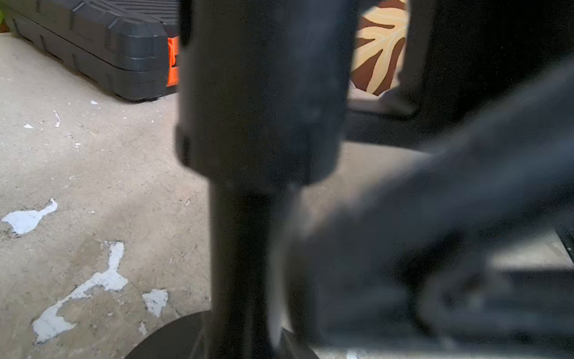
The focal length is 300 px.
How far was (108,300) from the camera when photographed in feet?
0.489

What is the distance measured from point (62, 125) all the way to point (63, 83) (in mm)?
90

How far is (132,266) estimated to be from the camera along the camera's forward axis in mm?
169

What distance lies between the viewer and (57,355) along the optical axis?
124mm

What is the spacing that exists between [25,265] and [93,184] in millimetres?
72

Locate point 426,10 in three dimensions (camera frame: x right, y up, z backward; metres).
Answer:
(0.037, 0.043, -0.087)

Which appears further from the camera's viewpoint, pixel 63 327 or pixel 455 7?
pixel 63 327

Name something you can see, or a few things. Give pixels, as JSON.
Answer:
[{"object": "thin round pole", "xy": [237, 265]}]

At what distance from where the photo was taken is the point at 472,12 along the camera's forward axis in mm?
89

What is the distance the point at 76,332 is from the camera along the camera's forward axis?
13.3 cm

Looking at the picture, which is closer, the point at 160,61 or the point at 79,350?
the point at 79,350

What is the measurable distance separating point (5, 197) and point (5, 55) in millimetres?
258

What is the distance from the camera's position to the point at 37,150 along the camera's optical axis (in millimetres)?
214

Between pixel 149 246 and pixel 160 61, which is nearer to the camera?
pixel 149 246

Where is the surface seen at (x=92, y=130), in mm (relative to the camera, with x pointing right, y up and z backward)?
(-179, 42, -256)

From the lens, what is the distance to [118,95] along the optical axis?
318 millimetres

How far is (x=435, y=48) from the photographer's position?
0.091 metres

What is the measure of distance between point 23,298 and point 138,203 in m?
0.085
